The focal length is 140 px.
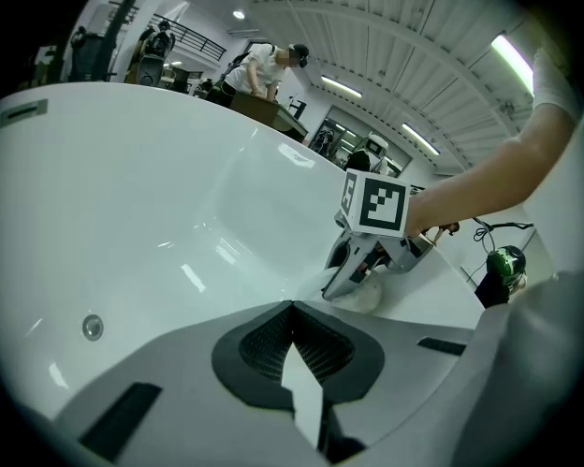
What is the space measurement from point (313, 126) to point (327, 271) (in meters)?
5.793

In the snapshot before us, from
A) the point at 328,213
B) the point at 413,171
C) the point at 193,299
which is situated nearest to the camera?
the point at 193,299

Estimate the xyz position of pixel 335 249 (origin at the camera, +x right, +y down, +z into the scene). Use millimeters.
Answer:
(76, 28, 239)

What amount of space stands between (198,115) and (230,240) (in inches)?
17.71

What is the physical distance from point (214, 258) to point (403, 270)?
0.529 metres

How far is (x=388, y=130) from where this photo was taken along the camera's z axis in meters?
3.574

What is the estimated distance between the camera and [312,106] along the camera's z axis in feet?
13.619

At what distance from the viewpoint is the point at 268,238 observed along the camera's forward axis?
54.4cm

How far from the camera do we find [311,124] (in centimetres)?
438.7

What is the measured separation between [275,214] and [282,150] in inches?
9.93

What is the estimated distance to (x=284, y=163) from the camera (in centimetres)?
50.0

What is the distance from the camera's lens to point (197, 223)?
0.491 metres

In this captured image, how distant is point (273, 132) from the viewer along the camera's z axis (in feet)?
1.610

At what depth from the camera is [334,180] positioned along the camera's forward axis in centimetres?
47.6

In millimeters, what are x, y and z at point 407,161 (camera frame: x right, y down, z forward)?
(4032, -2516, 3789)

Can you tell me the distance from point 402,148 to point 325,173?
5522 millimetres

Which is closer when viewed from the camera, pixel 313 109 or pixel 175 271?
pixel 175 271

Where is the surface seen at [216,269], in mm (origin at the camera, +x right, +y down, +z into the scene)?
(-256, 122, 441)

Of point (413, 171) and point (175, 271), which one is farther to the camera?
point (413, 171)

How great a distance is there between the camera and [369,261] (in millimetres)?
171

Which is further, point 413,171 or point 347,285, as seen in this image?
point 413,171

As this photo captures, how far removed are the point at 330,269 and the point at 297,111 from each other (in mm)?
1489

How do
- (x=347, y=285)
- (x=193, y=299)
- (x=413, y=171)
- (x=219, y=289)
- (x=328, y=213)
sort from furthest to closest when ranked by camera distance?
(x=413, y=171) > (x=328, y=213) > (x=219, y=289) > (x=193, y=299) > (x=347, y=285)
